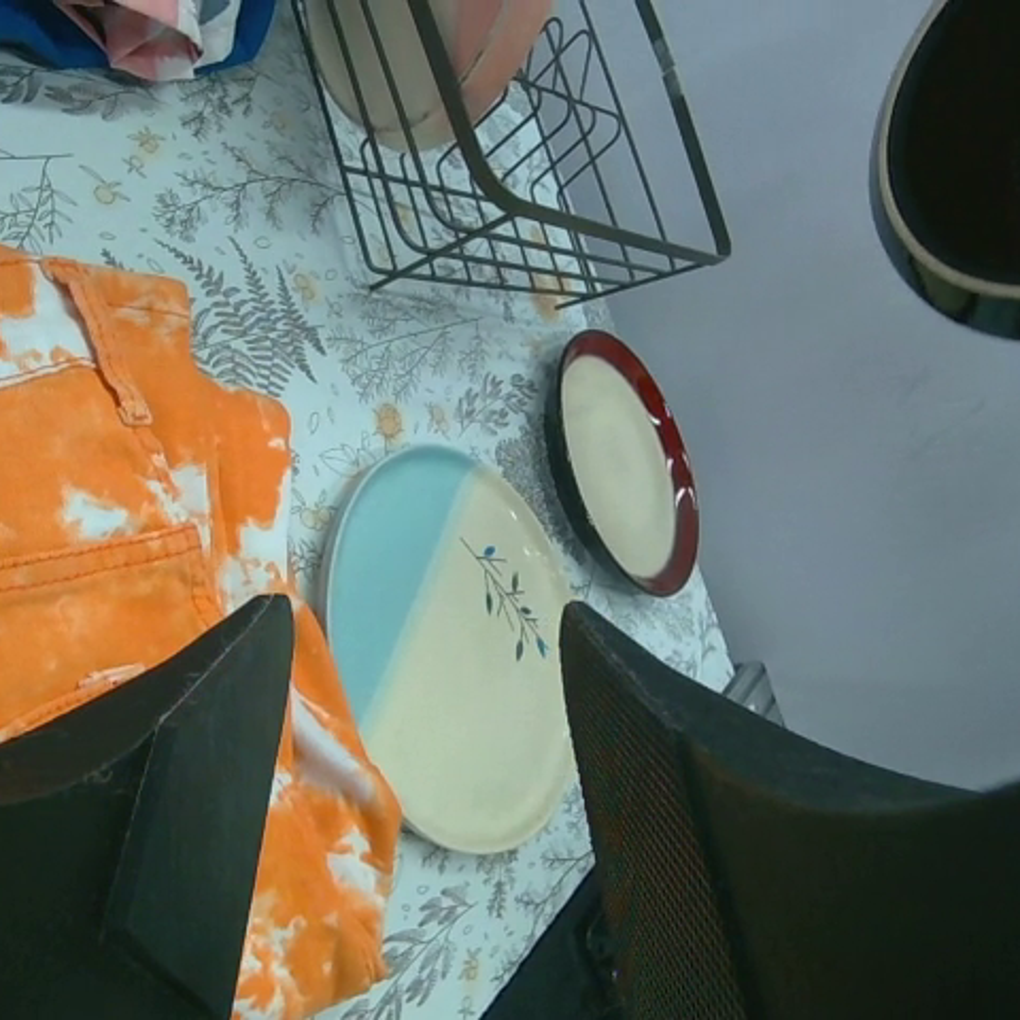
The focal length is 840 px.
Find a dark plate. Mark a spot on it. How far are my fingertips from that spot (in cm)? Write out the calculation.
Where the fingertips would meet: pixel (419, 618), depth ~ 14.9 cm
Dark plate: pixel (587, 345), depth ~ 62.0 cm
Forward = object depth - fingertip depth = 62.0 - 14.9 = 47.1 cm
Right of the fingertips ~ 12.0 cm
Down from the fingertips ~ -14.6 cm
Distance = sqrt(forward**2 + right**2 + down**2) = sqrt(47.1**2 + 12.0**2 + (-14.6)**2) = 50.8 cm
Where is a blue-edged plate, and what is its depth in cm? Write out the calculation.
Pixel: (447, 593)
Edges: (396, 455), (524, 838)
Size in the image = sqrt((524 - 396)**2 + (838 - 455)**2) = 404 px
True size ~ 20.6 cm
Distance = focal length * true size / size in the image = 840 * 20.6 / 404 = 42.8 cm
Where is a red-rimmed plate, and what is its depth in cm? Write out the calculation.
Pixel: (617, 447)
Edges: (583, 332), (655, 594)
Size in the image = sqrt((655 - 583)**2 + (594 - 332)**2) = 272 px
True size ~ 19.9 cm
Distance = focal length * true size / size in the image = 840 * 19.9 / 272 = 61.5 cm
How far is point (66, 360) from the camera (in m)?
0.259
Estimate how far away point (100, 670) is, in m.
0.253
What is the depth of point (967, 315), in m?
0.380
